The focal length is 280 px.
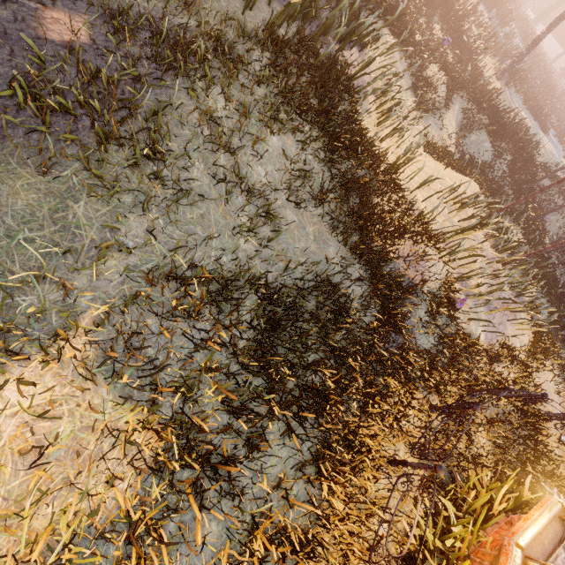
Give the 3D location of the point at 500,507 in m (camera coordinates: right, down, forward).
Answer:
(4.63, 4.78, 6.01)

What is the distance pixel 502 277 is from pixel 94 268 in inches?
529

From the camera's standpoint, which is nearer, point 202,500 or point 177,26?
point 202,500

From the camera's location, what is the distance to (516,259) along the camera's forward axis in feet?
38.1

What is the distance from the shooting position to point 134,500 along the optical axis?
8.43ft

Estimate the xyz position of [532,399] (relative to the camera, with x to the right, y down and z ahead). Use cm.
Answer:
(761, 356, 859)

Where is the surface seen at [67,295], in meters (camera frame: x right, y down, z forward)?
(-2.12, 0.13, 2.78)

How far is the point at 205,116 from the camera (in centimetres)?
464

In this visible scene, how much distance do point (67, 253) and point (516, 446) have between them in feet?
38.0

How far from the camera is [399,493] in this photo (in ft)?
18.2

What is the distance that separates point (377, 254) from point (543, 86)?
5777 cm

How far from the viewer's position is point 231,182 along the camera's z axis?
4484 millimetres

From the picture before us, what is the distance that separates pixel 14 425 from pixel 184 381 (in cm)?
137

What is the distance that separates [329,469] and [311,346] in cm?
197

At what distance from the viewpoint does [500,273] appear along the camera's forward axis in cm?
1047

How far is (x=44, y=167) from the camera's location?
306cm

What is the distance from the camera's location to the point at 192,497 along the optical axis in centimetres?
275

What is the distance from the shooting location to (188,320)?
3584mm

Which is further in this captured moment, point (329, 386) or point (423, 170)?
point (423, 170)

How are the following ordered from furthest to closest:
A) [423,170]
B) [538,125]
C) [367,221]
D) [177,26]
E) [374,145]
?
[538,125] → [423,170] → [374,145] → [367,221] → [177,26]

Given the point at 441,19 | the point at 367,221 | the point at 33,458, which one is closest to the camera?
the point at 33,458

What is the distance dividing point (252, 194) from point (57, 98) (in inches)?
105

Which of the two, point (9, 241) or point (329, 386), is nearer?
point (9, 241)
